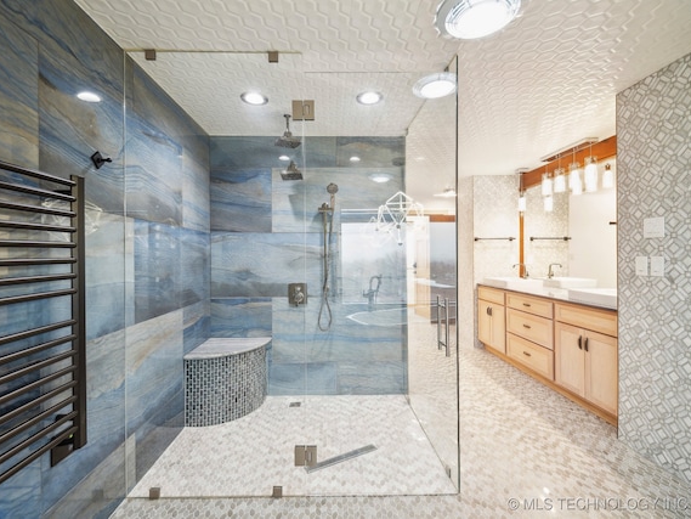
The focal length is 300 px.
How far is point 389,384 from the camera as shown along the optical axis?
7.46 ft

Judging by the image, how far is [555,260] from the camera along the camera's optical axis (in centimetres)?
380

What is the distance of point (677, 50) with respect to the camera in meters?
1.67

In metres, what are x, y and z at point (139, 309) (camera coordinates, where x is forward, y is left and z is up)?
(1.67, 1.18, -0.28)

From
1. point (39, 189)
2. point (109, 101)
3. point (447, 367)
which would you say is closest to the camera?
point (39, 189)

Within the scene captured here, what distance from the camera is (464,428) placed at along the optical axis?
88.9 inches

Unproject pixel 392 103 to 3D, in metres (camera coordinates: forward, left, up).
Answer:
(2.02, -0.31, 1.05)

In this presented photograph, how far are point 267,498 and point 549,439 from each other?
6.25 feet

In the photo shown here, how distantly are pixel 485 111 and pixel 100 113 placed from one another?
247 centimetres

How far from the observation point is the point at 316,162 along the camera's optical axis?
221cm

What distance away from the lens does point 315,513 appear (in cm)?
148

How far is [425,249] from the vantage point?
2153 millimetres

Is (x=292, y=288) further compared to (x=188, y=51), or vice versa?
(x=292, y=288)

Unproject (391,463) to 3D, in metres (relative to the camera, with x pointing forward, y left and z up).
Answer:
(1.81, -0.27, -1.23)

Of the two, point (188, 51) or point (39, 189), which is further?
point (188, 51)

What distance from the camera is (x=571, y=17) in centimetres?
142

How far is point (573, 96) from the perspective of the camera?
6.97 ft

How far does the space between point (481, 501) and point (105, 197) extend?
2.46 meters

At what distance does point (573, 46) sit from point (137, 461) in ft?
10.8

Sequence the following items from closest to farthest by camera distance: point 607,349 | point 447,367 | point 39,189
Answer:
point 39,189 → point 447,367 → point 607,349

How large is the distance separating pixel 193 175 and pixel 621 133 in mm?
3052

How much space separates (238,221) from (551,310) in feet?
9.54

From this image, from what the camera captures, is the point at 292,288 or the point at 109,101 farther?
the point at 292,288
